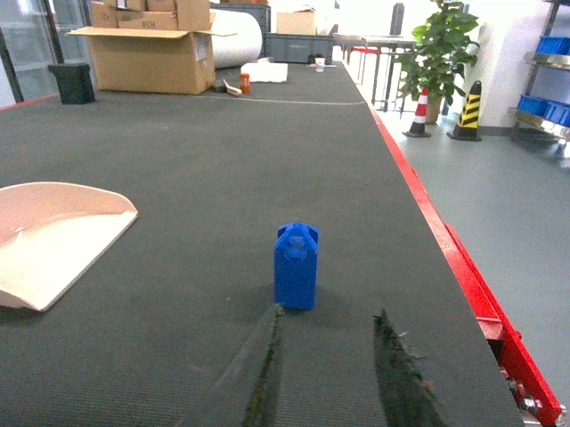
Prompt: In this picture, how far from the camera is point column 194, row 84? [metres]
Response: I'd estimate 1.513 metres.

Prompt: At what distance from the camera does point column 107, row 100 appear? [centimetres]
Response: 138.9 centimetres.

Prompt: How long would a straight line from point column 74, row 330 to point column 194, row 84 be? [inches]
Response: My estimate is 53.5 inches.

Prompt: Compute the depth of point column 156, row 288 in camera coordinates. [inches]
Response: Roughly 16.8 inches from the viewpoint.

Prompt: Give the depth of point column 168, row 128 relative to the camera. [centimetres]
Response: 105.9 centimetres or so.

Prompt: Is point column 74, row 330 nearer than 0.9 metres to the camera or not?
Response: Yes.

